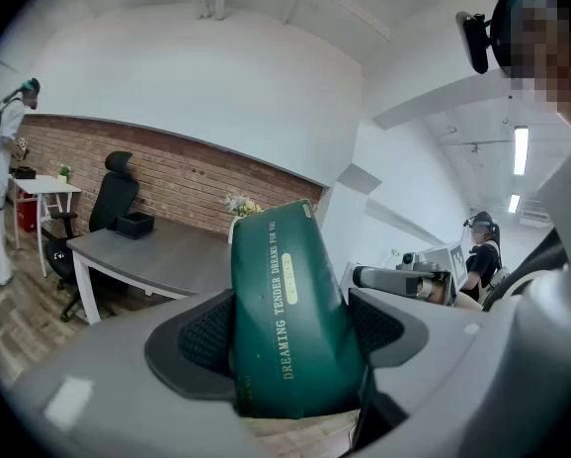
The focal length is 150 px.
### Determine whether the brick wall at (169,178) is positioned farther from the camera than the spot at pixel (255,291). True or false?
True.

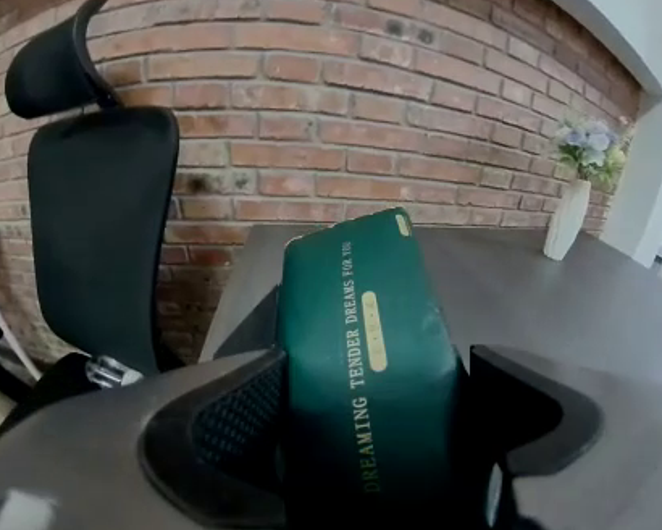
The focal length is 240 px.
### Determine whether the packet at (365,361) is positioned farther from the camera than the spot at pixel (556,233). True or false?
False.

